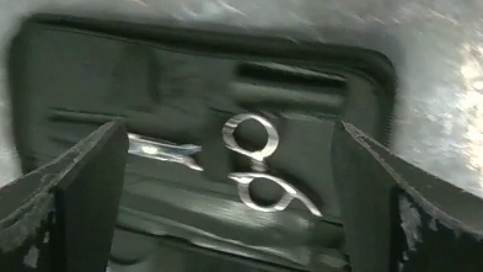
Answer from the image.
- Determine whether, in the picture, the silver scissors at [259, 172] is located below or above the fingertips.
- The silver scissors at [259, 172] appears below the fingertips in the picture.
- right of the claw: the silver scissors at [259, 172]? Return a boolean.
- True
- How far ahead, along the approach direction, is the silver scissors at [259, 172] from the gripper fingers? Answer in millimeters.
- In the gripper's forward direction, the gap from the tips to the silver scissors at [259, 172] measures 39 millimeters.
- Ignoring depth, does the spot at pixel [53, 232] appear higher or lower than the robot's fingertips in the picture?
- The spot at pixel [53, 232] is lower in the picture.
